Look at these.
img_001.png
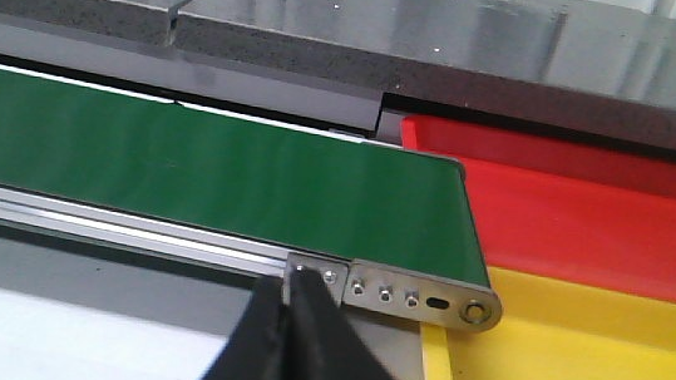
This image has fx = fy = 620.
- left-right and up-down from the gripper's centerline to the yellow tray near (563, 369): Right 16.4 centimeters; down 18.2 centimeters.
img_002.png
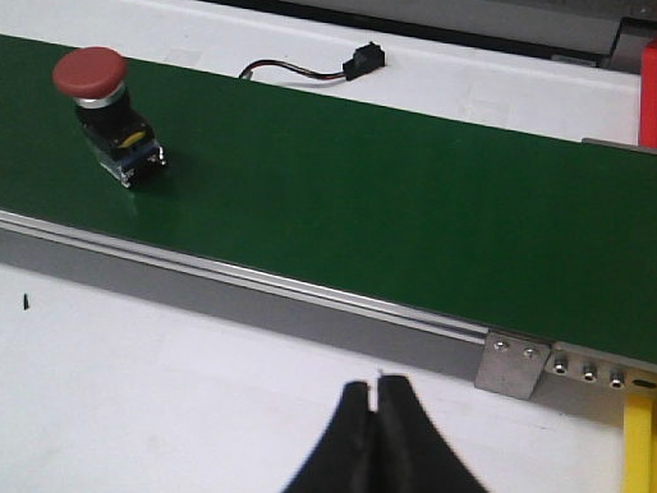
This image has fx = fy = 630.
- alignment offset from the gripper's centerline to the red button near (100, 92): Left 14.8 centimeters; up 3.4 centimeters.
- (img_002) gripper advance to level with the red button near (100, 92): 24.7 centimeters.
